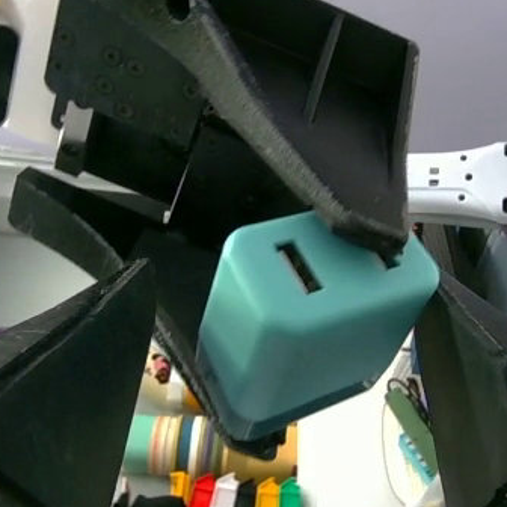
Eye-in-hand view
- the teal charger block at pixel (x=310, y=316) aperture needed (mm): 53
